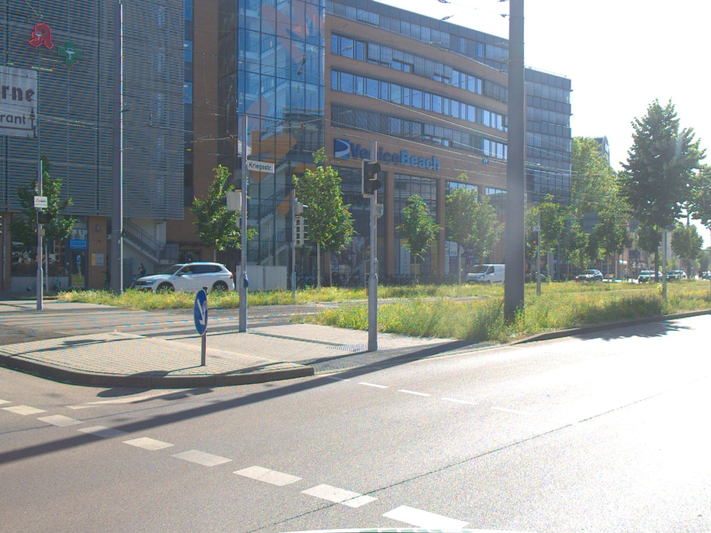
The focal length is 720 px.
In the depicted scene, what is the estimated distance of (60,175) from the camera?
151 feet

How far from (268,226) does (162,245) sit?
929 cm

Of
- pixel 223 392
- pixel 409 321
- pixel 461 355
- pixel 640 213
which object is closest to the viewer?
pixel 223 392

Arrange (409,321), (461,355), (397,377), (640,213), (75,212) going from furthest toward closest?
(75,212), (640,213), (409,321), (461,355), (397,377)

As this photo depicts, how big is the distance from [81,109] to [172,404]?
144 ft

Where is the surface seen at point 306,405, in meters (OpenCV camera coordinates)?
(-0.52, 1.43, 7.76)

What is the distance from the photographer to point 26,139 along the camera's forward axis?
147 ft

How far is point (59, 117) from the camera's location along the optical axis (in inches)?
1814

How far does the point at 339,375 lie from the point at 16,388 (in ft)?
13.1

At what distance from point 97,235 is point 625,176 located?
116 feet

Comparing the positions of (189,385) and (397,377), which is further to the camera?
(397,377)

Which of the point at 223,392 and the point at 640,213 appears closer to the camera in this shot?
the point at 223,392

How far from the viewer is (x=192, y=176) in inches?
2268

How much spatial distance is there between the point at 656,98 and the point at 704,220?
11670 millimetres

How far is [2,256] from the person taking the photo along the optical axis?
146 feet

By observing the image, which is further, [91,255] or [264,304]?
[91,255]

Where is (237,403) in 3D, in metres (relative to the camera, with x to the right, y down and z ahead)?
(-1.27, 1.42, 7.84)

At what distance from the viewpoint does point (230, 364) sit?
9.81 m

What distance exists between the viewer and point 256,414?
713 centimetres

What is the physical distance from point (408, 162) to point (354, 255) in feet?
36.1

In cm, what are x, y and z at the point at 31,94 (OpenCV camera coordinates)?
(-2000, -1013, 4499)

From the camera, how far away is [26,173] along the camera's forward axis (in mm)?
44853

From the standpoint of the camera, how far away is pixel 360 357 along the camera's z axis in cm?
1138
